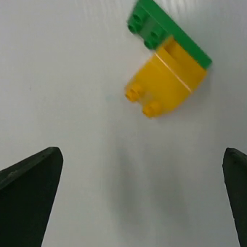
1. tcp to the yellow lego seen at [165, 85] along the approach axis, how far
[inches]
1.8 inches.
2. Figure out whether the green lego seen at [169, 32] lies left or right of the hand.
Right.
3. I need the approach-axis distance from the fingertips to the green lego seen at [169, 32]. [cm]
7.7 centimetres.
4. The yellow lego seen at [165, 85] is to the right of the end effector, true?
Yep.
